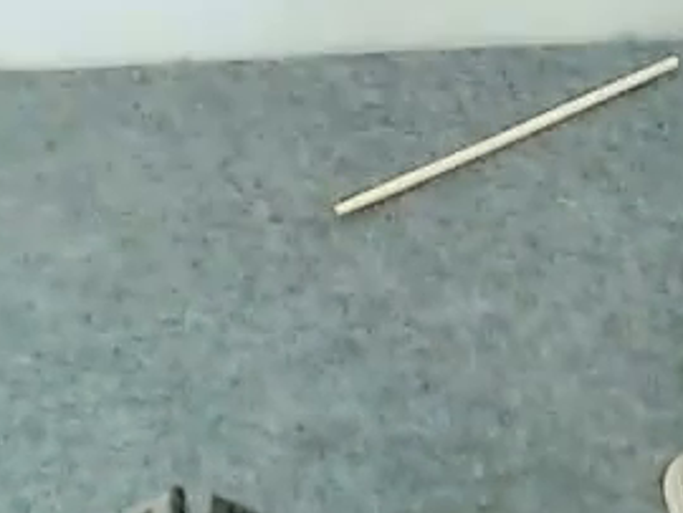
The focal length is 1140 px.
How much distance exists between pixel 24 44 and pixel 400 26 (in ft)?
0.58

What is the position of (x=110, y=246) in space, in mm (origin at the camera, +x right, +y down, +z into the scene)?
(-94, -4, 461)

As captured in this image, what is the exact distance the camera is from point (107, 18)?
0.53 m

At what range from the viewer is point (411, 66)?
54.9 cm

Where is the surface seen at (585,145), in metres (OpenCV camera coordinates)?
(0.108, -0.049, 0.519)

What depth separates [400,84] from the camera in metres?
0.54

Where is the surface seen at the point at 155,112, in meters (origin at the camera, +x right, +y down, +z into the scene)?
(-0.084, -0.065, 0.518)

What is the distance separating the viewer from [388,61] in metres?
0.55

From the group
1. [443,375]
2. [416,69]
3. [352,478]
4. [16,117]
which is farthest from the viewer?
[416,69]

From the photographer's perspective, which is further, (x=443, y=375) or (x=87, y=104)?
(x=87, y=104)

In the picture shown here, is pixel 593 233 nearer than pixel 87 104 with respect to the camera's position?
Yes

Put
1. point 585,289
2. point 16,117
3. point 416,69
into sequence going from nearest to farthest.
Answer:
point 585,289
point 16,117
point 416,69

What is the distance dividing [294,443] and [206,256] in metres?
0.10

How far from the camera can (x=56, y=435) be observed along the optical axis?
39.8cm

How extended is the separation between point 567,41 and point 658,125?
7.3 centimetres

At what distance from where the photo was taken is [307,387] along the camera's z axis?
1.374ft

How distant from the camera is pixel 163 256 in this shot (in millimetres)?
459

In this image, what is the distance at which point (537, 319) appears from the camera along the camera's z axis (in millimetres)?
448

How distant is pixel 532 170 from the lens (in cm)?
50.6

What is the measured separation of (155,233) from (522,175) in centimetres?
16.1

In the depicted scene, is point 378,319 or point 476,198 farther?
point 476,198

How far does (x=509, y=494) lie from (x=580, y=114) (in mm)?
207

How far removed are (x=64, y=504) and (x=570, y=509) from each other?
0.567 ft
